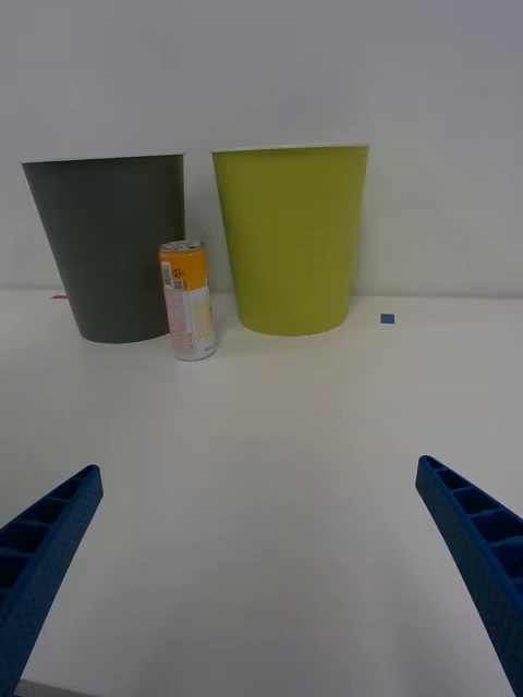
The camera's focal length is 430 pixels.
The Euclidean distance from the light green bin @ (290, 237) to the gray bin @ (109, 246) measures 214 millimetres.
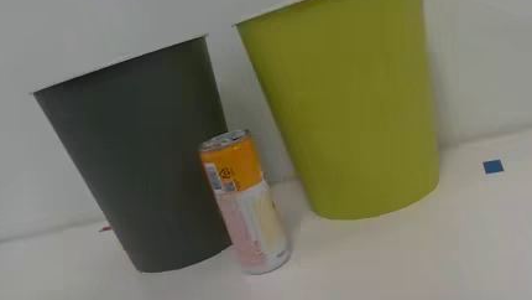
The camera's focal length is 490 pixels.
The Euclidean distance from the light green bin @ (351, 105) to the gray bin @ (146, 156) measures 210 millimetres.
